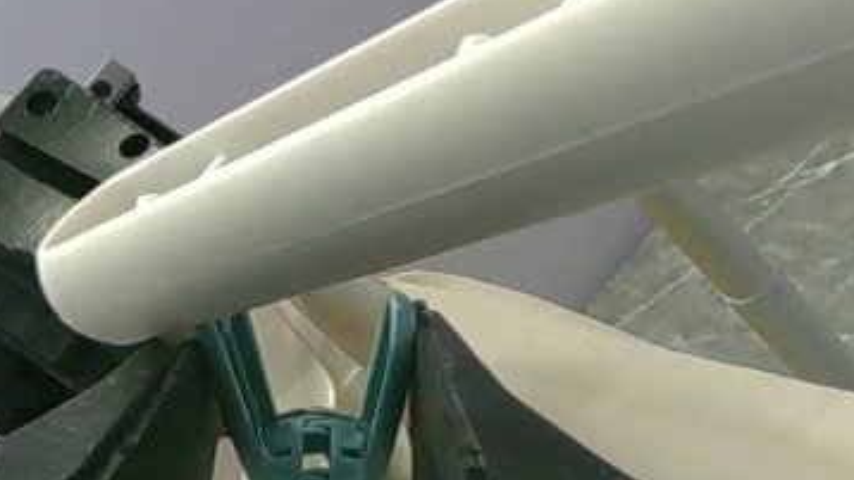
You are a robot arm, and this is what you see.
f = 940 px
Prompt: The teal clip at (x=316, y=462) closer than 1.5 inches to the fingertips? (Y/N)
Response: Y

